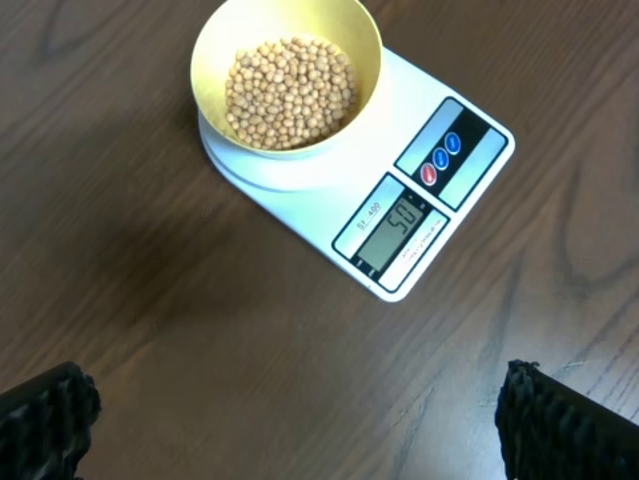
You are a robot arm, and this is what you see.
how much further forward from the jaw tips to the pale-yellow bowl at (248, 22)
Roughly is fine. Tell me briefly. Approximately 25 cm.
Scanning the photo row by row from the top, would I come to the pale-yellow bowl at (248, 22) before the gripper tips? Yes.
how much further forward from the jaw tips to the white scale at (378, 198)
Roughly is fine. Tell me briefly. Approximately 21 cm.
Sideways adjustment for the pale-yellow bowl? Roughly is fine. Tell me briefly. Around 3 cm to the left.
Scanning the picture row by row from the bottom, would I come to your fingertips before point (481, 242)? Yes.
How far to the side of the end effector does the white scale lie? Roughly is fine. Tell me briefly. Best guess: 6 cm to the right.
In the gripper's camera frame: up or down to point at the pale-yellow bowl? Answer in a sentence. Head up to aim at the pale-yellow bowl.
